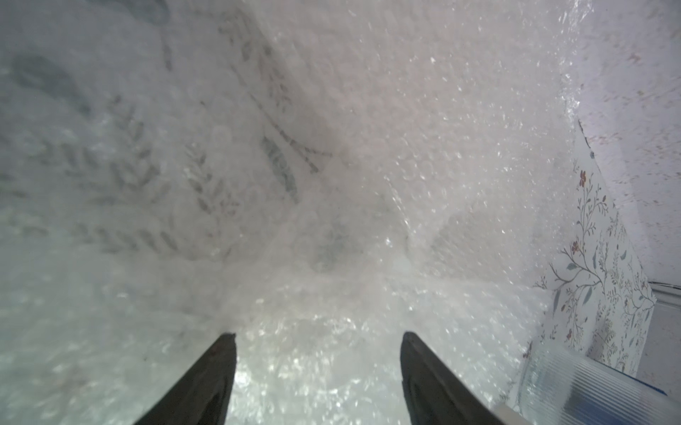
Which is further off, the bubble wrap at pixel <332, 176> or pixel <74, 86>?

The bubble wrap at pixel <332, 176> sits farther back.

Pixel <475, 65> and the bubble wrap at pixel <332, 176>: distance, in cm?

That's roughly 12.2 centimeters.

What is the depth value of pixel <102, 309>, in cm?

8.4 centimeters from the camera.

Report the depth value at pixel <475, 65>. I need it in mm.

It's about 152 millimeters away.

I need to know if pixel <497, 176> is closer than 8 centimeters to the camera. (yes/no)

no

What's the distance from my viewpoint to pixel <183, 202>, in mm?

Estimated at 91 millimeters.

